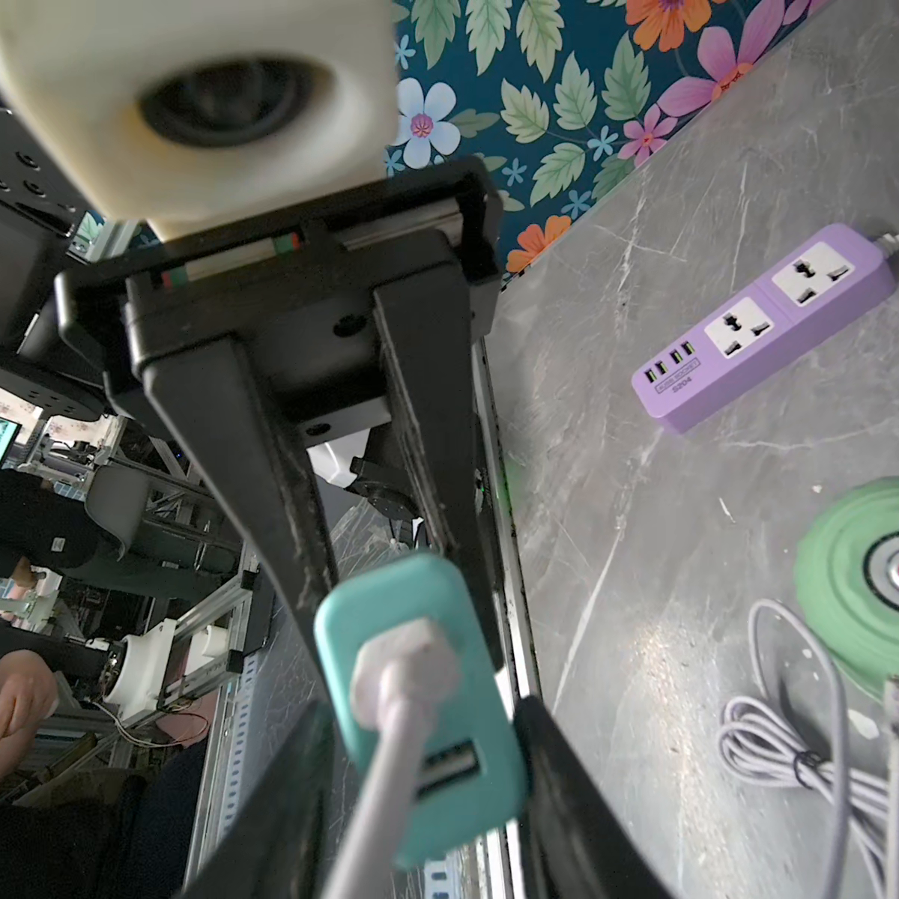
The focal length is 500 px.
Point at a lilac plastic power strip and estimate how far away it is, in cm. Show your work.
Pixel: (829, 279)
Opposite edges: (738, 293), (787, 365)
Apparent size = √((787 − 738)² + (365 − 293)²) = 87 px
Real size ≈ 5.8 cm
Distance from the camera = focal length × real size / apparent size = 500 × 5.8 / 87 = 33.3 cm
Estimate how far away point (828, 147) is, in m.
0.389
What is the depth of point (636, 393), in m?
0.400
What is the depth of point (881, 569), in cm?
19.0
